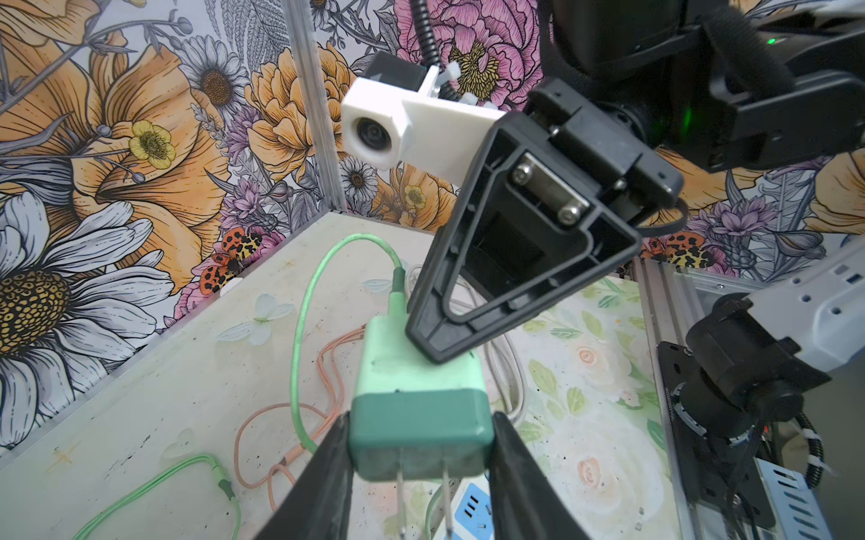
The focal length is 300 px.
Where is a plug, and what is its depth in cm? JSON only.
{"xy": [421, 417], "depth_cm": 8.3}
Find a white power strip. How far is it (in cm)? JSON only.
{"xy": [470, 505], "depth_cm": 29.2}
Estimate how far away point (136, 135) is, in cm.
43.8
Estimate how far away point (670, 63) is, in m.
0.144
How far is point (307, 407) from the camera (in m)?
0.398
